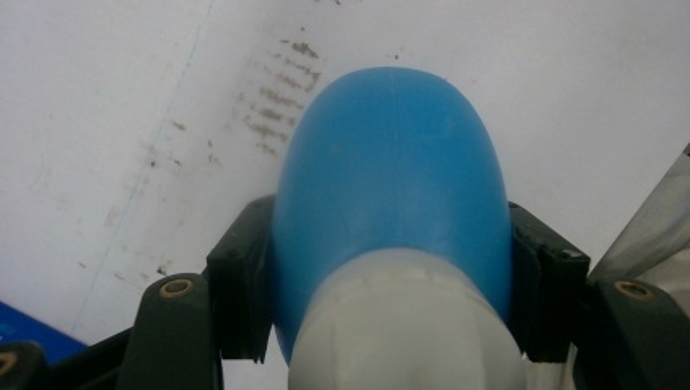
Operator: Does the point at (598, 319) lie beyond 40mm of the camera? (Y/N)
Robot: Y
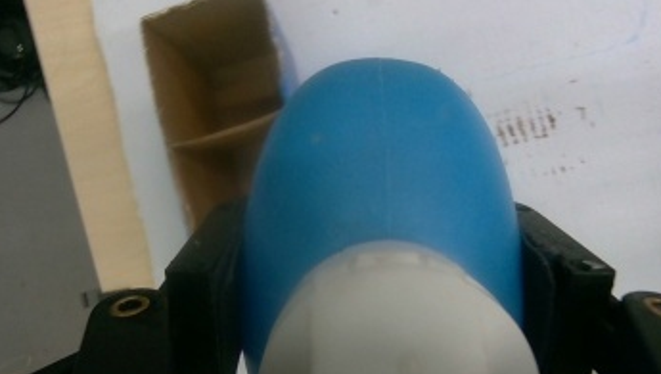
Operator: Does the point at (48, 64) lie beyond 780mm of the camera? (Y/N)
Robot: N
